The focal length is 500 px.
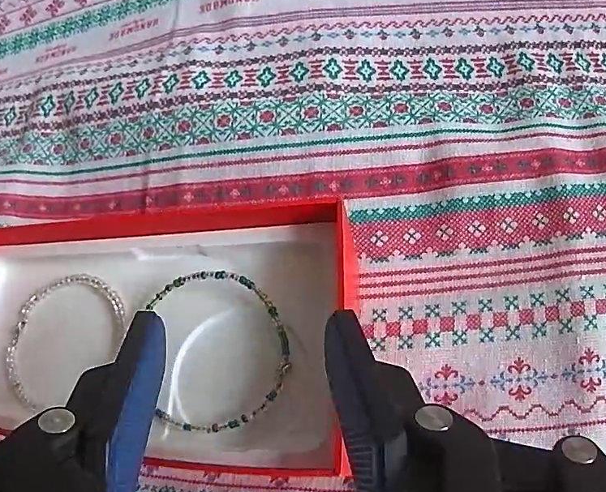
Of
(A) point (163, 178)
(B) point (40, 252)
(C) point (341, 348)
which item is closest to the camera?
(C) point (341, 348)

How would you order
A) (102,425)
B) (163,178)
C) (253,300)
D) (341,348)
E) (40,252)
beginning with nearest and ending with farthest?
(102,425), (341,348), (253,300), (40,252), (163,178)

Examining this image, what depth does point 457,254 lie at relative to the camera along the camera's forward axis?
0.213 metres

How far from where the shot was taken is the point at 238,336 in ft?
0.597

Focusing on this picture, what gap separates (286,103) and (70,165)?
0.441ft

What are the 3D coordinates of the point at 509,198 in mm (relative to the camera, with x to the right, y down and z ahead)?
(94, -20, 211)

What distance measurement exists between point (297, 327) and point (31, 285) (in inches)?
5.10

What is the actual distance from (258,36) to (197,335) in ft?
0.606

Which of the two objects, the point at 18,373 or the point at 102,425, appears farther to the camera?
the point at 18,373

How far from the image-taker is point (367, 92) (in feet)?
0.813

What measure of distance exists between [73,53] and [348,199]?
241 millimetres

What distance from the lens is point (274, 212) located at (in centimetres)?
18.3

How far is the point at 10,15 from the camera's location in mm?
343

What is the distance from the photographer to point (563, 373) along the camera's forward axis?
0.177 m

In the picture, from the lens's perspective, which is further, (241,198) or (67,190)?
(67,190)

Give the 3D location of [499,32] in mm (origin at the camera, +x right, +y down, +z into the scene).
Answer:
(117, -120, 255)

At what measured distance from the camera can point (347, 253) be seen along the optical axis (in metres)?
0.168

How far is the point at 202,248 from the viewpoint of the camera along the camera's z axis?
0.633ft

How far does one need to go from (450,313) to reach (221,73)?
7.03 inches

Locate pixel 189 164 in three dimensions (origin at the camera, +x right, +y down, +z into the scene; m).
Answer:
(-0.058, -0.041, 0.249)

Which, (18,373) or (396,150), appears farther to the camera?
(396,150)

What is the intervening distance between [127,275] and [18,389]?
7.3 cm

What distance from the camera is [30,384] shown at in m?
0.188
